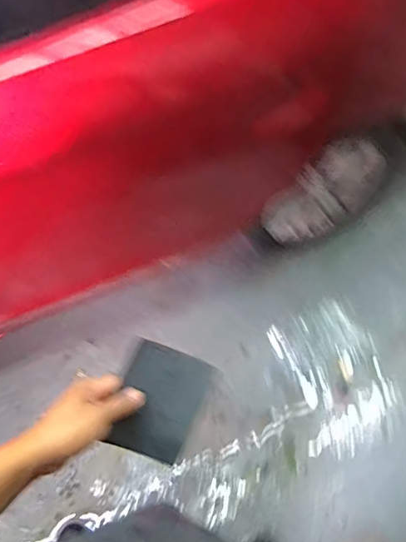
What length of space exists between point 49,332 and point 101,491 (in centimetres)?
54.9

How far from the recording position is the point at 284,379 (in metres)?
1.504

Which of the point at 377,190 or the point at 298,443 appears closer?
the point at 298,443

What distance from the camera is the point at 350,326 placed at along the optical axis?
1.649 m

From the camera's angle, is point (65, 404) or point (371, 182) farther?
point (371, 182)

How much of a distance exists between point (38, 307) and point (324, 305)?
99.3cm

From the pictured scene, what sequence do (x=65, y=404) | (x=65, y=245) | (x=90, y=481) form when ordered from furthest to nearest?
(x=90, y=481)
(x=65, y=245)
(x=65, y=404)

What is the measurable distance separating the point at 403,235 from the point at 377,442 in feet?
2.332

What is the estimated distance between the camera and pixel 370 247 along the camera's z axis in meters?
1.667

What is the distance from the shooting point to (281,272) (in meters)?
1.700

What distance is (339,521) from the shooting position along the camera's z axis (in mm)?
1301

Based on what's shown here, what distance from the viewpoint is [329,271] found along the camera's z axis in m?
1.704

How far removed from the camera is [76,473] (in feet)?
4.549

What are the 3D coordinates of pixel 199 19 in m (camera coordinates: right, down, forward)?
(-0.006, -0.436, 0.839)

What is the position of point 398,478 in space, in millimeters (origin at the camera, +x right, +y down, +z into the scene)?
(571, 607, 1315)

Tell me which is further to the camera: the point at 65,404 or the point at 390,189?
the point at 390,189

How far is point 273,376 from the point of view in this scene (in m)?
1.515

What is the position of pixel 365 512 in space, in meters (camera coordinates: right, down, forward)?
(0.473, 0.701, 1.300)

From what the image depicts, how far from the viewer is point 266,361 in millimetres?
1536

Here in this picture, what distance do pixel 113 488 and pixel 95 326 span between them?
528 mm

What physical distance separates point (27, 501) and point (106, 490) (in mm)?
233

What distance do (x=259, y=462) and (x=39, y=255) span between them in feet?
2.939

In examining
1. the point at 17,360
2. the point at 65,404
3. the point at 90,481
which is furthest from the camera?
the point at 17,360
